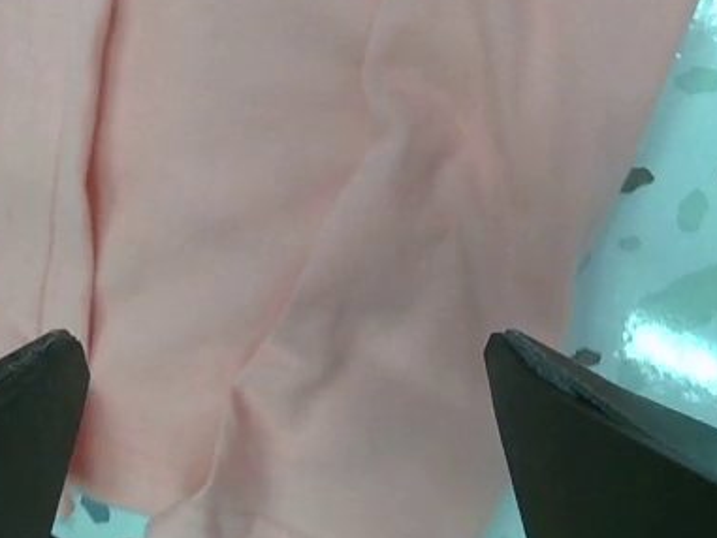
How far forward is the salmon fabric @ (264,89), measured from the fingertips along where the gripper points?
101 millimeters
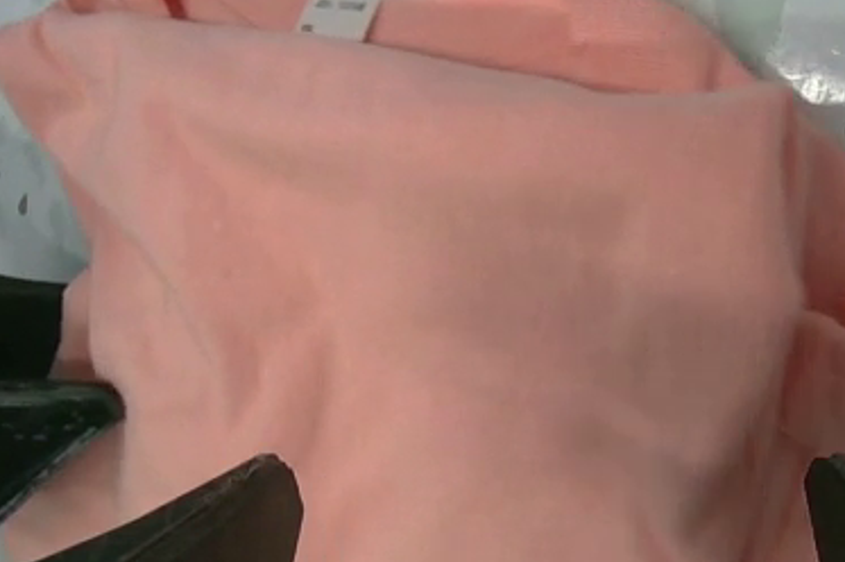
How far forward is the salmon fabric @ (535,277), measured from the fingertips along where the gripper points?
50 millimeters
